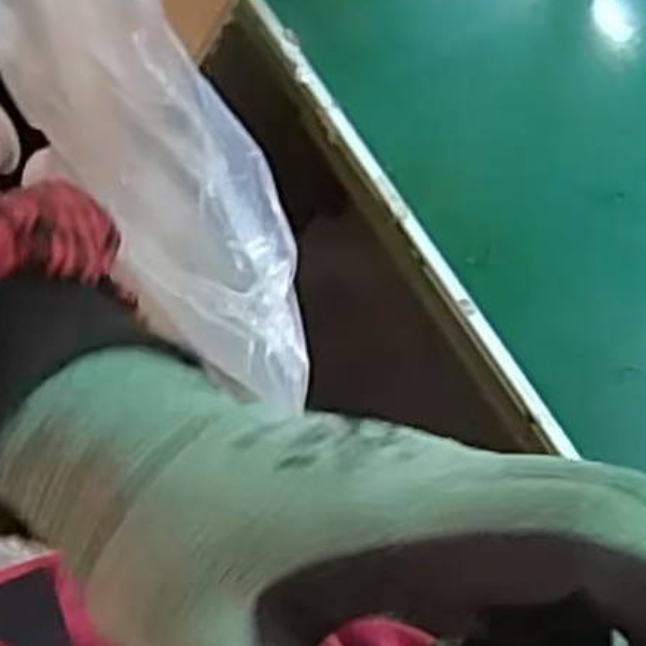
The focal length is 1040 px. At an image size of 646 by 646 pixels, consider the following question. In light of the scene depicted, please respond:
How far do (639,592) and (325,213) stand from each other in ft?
3.012

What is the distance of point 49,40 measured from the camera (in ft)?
2.272

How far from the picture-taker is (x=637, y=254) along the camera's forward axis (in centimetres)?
70.3

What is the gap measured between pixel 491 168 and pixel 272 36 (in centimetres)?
20.0

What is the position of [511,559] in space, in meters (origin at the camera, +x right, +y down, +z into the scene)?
(0.037, 0.047, 0.199)

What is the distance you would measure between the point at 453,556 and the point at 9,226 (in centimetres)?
14.6

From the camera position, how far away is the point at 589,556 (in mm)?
192

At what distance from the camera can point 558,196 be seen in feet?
2.391

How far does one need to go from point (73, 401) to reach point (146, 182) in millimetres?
459

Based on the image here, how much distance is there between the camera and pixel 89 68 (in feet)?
2.233

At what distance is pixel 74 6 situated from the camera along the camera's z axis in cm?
66.8

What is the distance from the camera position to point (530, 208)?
0.730 m

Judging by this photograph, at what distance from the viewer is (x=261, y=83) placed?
3.483 feet

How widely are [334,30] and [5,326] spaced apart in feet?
2.658

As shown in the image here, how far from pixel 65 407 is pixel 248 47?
83.3cm

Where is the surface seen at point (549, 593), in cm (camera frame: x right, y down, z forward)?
(4.6, 5.5, 20.2)

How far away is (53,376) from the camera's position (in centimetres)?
25.9

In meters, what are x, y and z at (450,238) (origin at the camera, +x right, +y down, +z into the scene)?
(0.091, -0.058, 0.737)
